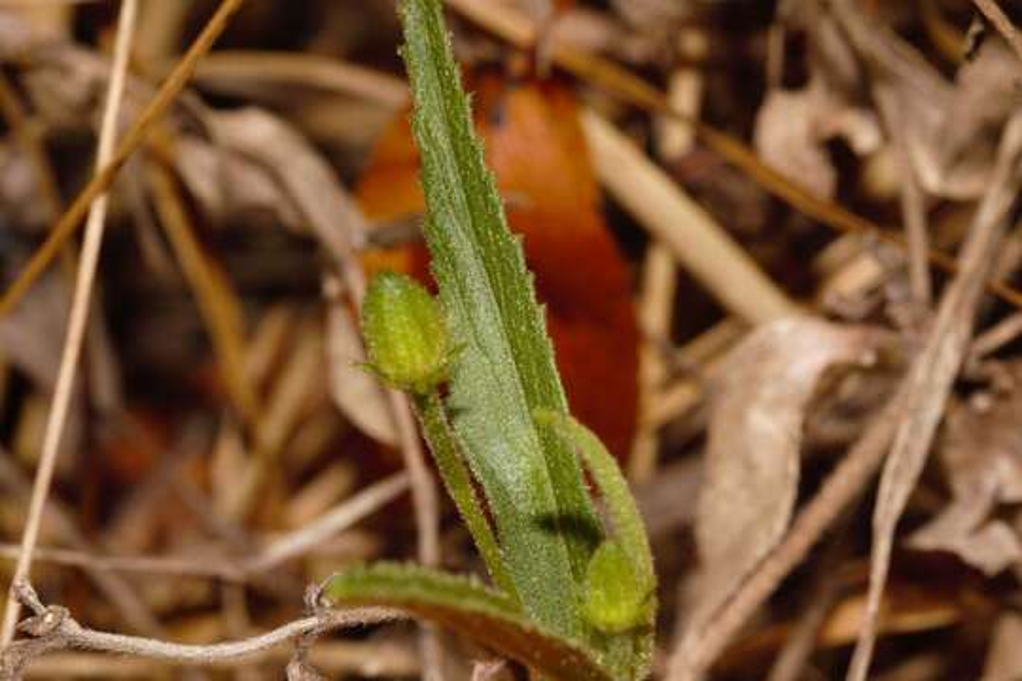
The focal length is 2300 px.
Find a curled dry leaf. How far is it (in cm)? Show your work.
Location: (763, 441)
Edges: (699, 611), (805, 316)
Size in pixels = sqrt((805 - 699)**2 + (611 - 316)**2) = 313 px
Actual size ~ 1.7 cm
Distance = focal length * actual size / size in pixels = 2300 * 1.7 / 313 = 12.5 cm
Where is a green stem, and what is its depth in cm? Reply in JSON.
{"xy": [462, 487], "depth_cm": 10.0}
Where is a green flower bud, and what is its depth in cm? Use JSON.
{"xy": [404, 333], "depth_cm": 9.6}
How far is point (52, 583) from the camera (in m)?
0.16
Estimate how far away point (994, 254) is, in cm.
13.3
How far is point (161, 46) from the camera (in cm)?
17.1
